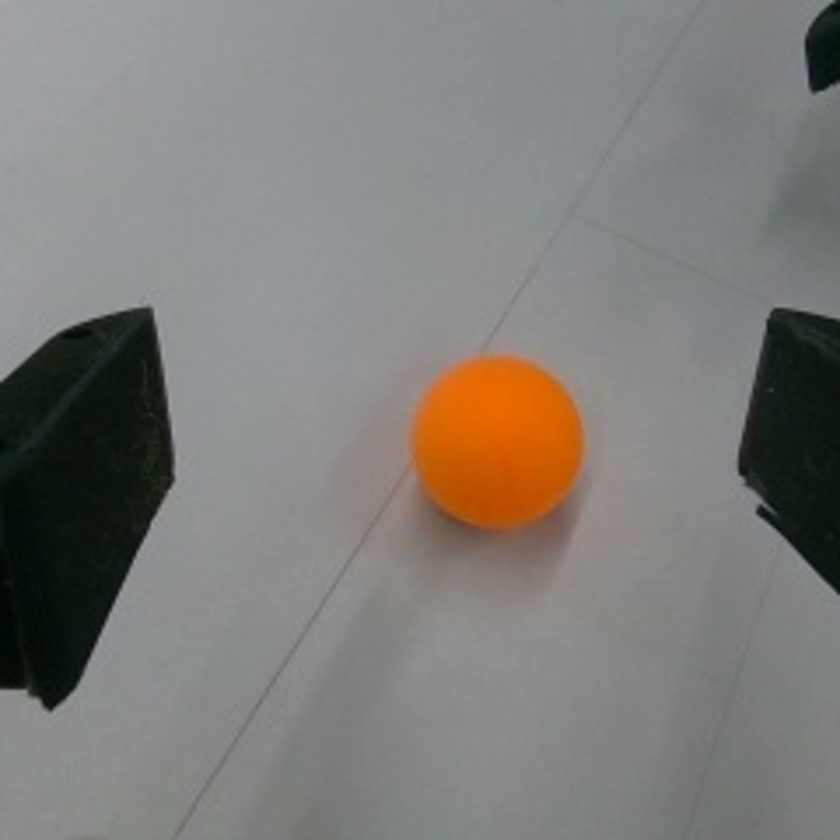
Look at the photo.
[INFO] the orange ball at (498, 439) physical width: 3.8cm
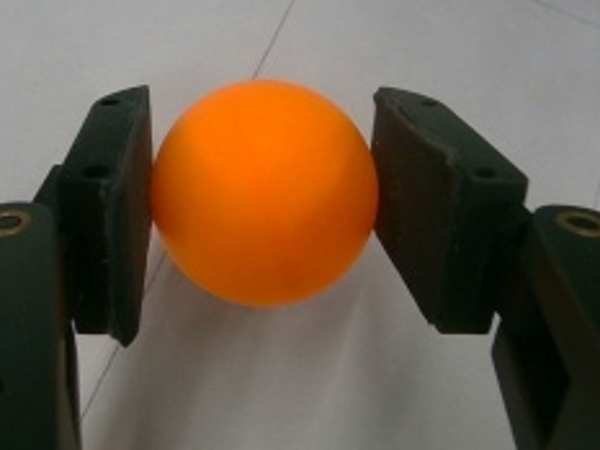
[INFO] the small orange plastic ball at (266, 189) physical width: 4.0cm
